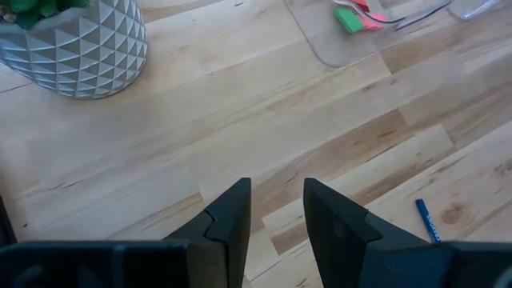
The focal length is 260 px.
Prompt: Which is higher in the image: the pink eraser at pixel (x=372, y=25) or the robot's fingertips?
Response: the pink eraser at pixel (x=372, y=25)

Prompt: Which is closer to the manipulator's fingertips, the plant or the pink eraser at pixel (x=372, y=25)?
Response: plant

